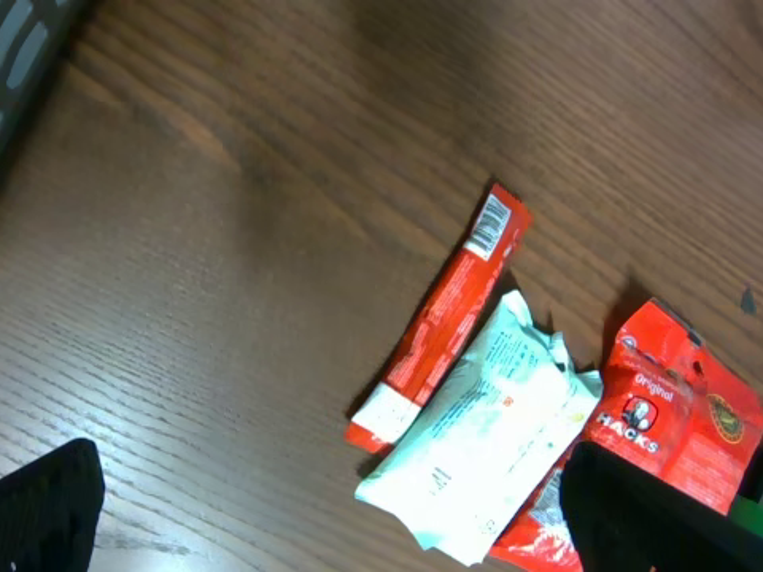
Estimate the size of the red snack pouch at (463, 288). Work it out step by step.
Real size: about 15.4 cm
Opposite edges: (367, 449), (517, 200)
Apparent size = sqrt((517 - 367)^2 + (449 - 200)^2) = 291 px
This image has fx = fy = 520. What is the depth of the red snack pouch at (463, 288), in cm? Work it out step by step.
Distance = focal length * real size / apparent size = 520 * 15.4 / 291 = 27.5 cm
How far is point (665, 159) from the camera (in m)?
0.302
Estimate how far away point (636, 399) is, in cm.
26.9
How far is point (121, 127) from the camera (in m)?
0.245
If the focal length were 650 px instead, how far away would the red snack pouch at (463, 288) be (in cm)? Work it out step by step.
Distance = focal length * real size / apparent size = 650 * 15.4 / 291 = 34.4 cm
